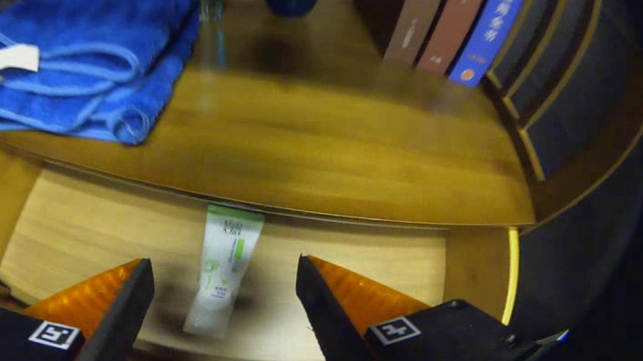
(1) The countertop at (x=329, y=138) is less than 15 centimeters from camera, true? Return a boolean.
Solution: False
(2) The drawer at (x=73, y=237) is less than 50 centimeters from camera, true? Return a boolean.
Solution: True
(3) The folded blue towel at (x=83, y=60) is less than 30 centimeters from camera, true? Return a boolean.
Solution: True
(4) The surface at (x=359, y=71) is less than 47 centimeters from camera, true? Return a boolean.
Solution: True
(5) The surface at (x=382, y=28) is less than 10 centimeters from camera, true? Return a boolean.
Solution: False
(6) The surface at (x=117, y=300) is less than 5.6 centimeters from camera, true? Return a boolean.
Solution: False
